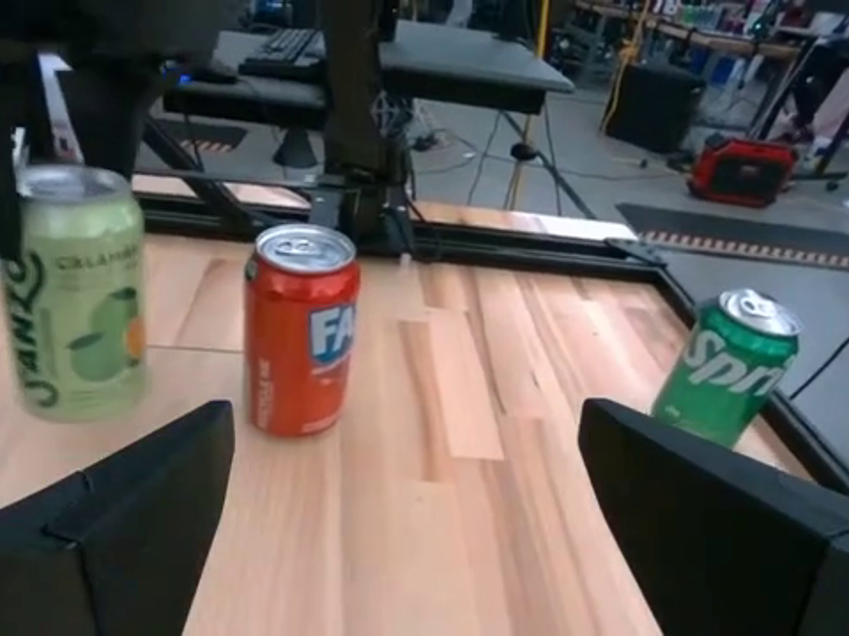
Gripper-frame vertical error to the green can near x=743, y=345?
10 cm down
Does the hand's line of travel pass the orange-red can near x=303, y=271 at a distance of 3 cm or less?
no
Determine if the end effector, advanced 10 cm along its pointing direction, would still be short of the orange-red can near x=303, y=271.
yes
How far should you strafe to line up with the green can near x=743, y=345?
26 cm to the right
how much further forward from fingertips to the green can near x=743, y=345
27 cm
